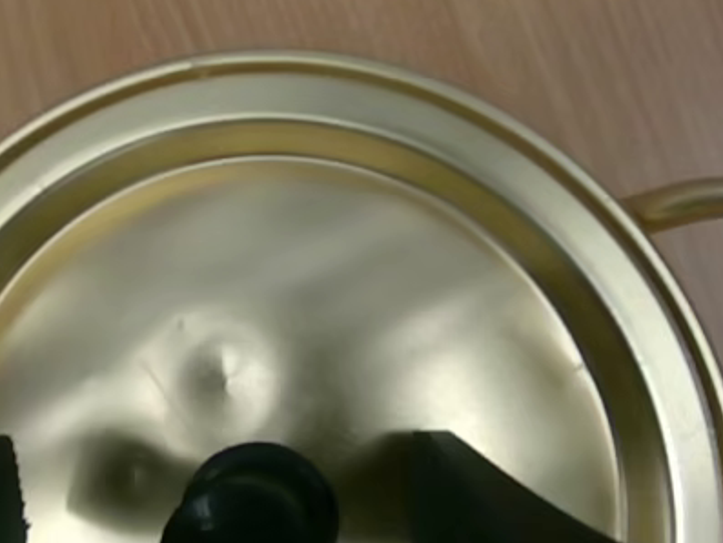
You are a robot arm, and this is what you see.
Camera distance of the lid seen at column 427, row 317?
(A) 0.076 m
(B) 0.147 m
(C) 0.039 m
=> (B)
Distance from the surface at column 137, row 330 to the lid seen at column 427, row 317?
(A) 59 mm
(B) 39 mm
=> (A)
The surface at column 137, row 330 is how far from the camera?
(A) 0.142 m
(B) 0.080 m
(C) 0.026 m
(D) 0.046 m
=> (A)
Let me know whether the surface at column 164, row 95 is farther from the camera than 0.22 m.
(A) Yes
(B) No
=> (B)
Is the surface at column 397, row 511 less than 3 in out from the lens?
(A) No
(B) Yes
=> (A)
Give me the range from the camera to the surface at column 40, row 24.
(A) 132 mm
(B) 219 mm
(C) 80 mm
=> (B)
